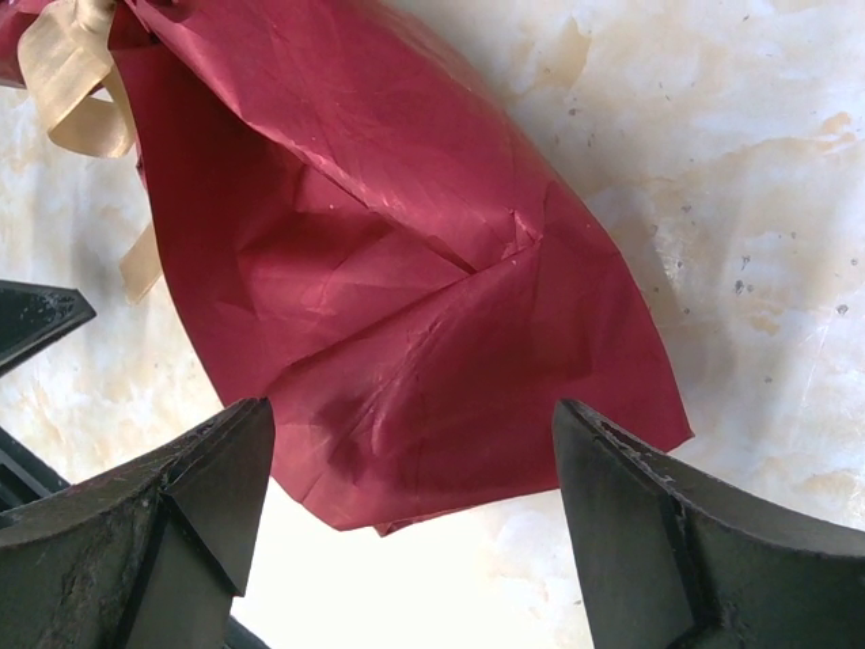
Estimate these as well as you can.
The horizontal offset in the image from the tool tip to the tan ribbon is 12.6 cm to the left.
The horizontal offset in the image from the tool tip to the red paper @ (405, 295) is 0.1 cm to the left.
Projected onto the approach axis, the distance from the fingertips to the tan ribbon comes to 13.1 cm.
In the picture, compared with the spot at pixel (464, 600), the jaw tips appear higher.
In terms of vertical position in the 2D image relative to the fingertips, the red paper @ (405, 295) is further up.
